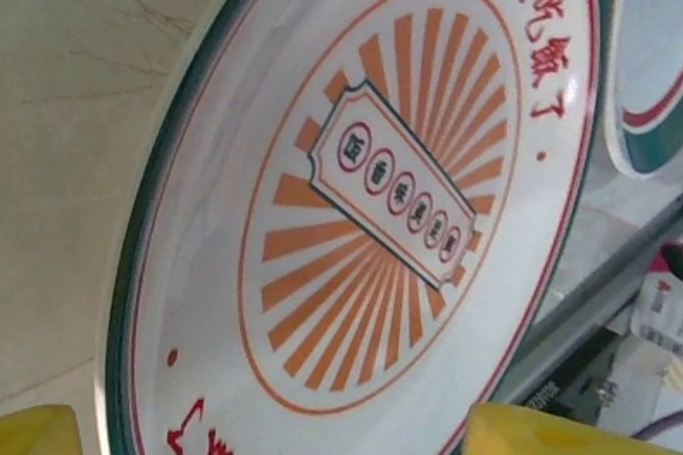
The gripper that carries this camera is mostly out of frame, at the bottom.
the plate at (357,188) horizontal side vs hand: Right
the plate at (357,188) distance from lens: 156 mm
